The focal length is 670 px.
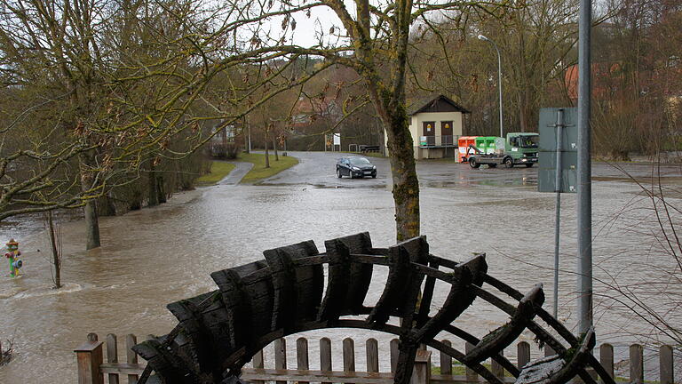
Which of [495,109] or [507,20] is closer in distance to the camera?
[507,20]

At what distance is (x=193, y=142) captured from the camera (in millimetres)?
28125

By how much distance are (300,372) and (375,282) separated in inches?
276

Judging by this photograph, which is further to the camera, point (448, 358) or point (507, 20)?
point (507, 20)

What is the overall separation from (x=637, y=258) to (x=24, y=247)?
57.4ft

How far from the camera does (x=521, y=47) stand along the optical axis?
46.6m

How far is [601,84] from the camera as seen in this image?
44781 mm

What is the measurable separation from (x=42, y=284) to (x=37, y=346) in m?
5.17

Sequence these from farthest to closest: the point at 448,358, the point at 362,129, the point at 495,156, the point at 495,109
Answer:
the point at 362,129 → the point at 495,109 → the point at 495,156 → the point at 448,358

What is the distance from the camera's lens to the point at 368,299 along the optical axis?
11.3 meters

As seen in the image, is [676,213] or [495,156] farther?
[495,156]

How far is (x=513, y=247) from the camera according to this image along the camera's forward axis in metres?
15.8

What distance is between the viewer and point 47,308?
41.6 ft

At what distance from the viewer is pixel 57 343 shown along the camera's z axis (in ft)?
33.9

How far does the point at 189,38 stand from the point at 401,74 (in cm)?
234

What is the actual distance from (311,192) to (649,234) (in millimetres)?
29882

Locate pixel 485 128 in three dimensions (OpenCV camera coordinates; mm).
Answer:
(13609, -5988, 63031)

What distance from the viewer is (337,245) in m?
4.47

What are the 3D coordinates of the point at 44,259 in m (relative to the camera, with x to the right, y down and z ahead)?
(-8.11, 1.84, 18.31)

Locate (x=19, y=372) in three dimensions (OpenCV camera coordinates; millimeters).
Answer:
(-4300, 2421, 8953)

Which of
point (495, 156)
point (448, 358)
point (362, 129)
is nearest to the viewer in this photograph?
point (448, 358)

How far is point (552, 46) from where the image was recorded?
46062 millimetres

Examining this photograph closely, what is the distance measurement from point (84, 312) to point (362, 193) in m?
21.4
